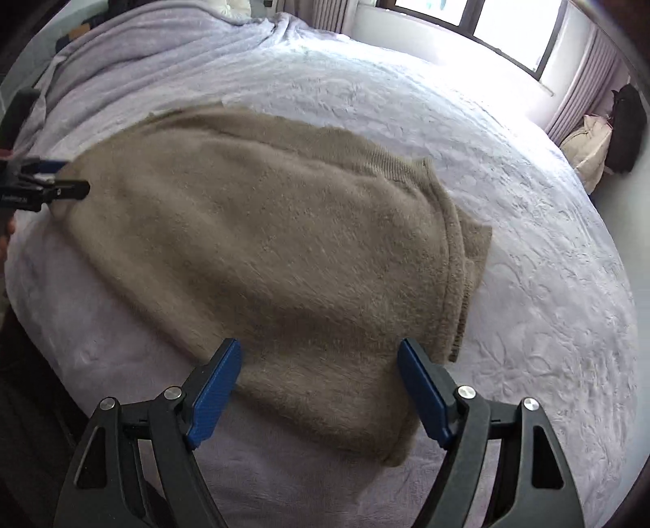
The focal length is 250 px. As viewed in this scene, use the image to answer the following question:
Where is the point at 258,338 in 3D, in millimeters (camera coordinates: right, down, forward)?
(-33, 35, 132)

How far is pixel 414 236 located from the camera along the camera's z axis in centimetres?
15.3

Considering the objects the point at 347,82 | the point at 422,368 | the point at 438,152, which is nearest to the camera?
the point at 422,368

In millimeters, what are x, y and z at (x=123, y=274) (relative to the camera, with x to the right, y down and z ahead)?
(-141, -1, 139)

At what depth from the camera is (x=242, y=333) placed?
0.13 meters

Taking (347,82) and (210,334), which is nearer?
(210,334)

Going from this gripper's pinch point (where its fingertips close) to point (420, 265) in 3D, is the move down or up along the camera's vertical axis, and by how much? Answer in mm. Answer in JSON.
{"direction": "up", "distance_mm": 43}

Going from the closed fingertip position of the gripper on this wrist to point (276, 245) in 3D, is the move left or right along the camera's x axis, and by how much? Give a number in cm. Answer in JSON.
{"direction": "left", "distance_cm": 2.8}

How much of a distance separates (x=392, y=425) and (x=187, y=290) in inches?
5.56

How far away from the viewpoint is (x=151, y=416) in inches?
2.19

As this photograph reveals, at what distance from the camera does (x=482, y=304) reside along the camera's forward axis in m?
0.17

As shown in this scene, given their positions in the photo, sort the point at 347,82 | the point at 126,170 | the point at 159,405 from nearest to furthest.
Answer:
the point at 159,405 < the point at 126,170 < the point at 347,82

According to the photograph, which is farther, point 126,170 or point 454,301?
point 126,170

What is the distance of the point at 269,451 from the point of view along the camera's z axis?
0.11 metres

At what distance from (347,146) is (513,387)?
26.6cm

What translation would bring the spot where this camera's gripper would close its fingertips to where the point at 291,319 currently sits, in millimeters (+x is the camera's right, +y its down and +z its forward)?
(-16, -13, 1)

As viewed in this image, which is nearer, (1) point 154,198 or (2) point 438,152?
(1) point 154,198

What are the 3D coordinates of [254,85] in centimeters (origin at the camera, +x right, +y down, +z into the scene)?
(-12.9, -38.0, 37.8)

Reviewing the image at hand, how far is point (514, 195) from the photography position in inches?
11.23

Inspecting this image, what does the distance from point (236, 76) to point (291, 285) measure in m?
0.58

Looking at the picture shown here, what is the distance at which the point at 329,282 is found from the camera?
138mm

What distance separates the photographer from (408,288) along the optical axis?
0.14 metres

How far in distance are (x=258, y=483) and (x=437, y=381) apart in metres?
0.11

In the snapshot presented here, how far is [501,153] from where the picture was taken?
351 millimetres

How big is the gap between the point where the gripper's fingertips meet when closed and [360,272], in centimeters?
4.7

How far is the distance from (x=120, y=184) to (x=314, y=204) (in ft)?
0.67

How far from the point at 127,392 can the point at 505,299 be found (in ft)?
0.99
